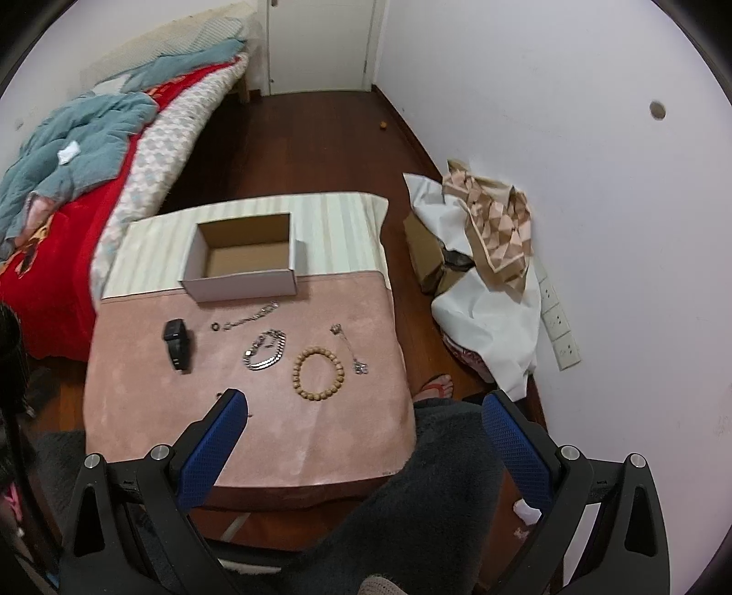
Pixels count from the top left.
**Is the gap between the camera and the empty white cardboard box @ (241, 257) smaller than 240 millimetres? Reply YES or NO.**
NO.

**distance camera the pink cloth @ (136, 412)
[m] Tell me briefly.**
The pink cloth @ (136, 412) appears at a camera distance of 0.320 metres.

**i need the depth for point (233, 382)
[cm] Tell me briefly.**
Point (233, 382) is at a depth of 37.2 centimetres.

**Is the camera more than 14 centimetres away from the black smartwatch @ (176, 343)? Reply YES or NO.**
YES.

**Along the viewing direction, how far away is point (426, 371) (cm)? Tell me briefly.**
In camera coordinates, point (426, 371) has a depth of 87.6 centimetres.

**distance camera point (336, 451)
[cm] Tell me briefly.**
Relative to the camera, point (336, 451) sits at a depth of 34.9 centimetres.

